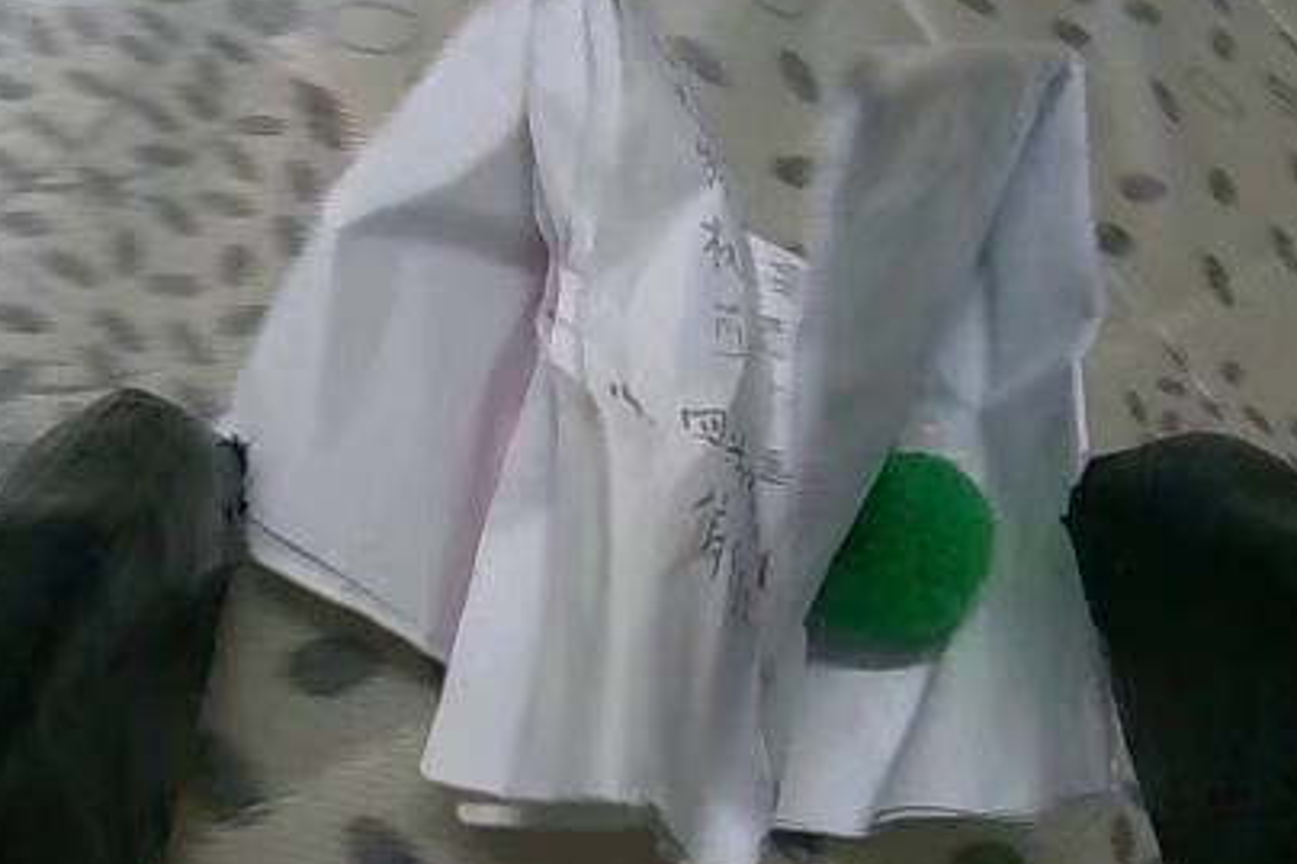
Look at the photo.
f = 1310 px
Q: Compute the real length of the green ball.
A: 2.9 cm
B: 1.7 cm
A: B: 1.7 cm
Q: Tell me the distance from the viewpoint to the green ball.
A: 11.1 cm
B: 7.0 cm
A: A: 11.1 cm
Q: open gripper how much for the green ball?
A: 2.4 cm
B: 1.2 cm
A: B: 1.2 cm
